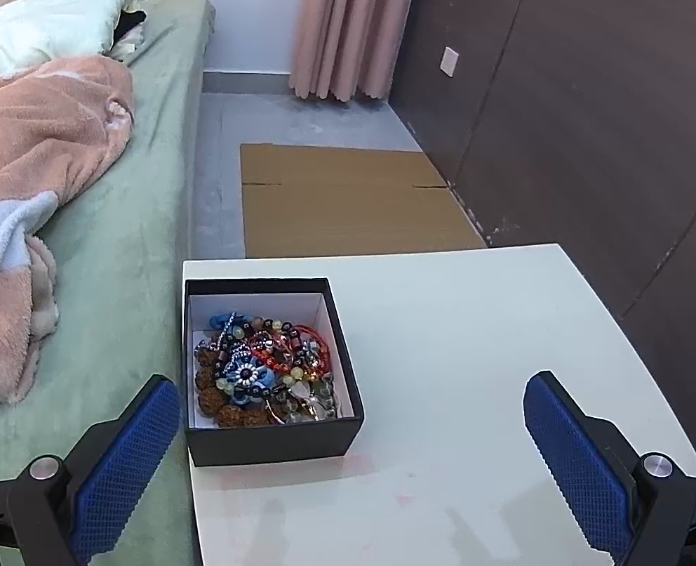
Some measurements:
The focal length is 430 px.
The spot at column 135, row 278 to the spot at column 109, row 1, how far?
1) 363 mm 2) 728 mm
Answer: 2
What's the depth of the spot at column 626, row 351 in this frame?
1) 220 mm 2) 401 mm
Answer: 2
What's the camera's distance to the spot at column 472, row 503?
1) 191 mm 2) 275 mm 3) 397 mm 4) 132 mm
Answer: 2
How do the spot at column 135, row 278 and the spot at column 562, row 515 compare, which is closer to the camera?
1) the spot at column 135, row 278 2) the spot at column 562, row 515
Answer: 2
Looking at this photo, is the spot at column 276, row 240 farther from the camera than the spot at column 109, row 1?
1) Yes 2) No
Answer: 1
